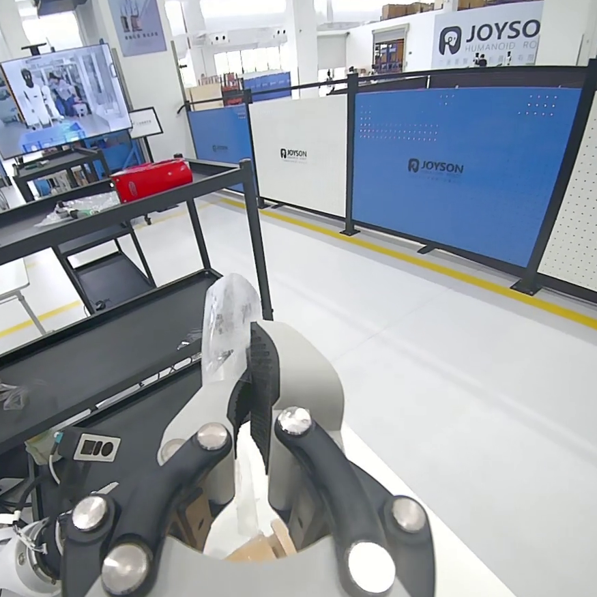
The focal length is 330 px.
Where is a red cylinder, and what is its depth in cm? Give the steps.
Pixel: (135, 183)
Opposite edges: (116, 189), (189, 166)
Span in the image = √((189 − 116)² + (189 − 166)²) = 77 px
Physical span ≈ 14.4 cm
Depth = focal length × physical span ÷ span in the image = 330 × 14.4 ÷ 77 = 61.7 cm
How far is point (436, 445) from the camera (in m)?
1.277
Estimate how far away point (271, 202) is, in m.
3.604
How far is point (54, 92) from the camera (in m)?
2.858
